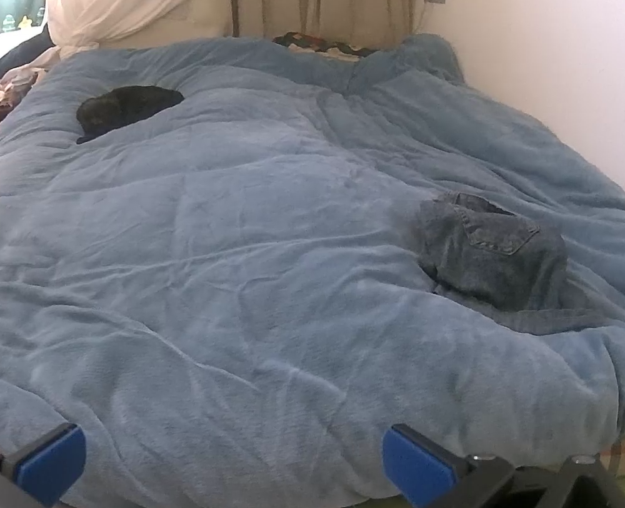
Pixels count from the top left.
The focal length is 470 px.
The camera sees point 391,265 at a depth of 58.5 centimeters.
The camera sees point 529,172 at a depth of 98.2 centimeters.
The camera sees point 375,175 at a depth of 82.0 centimeters.
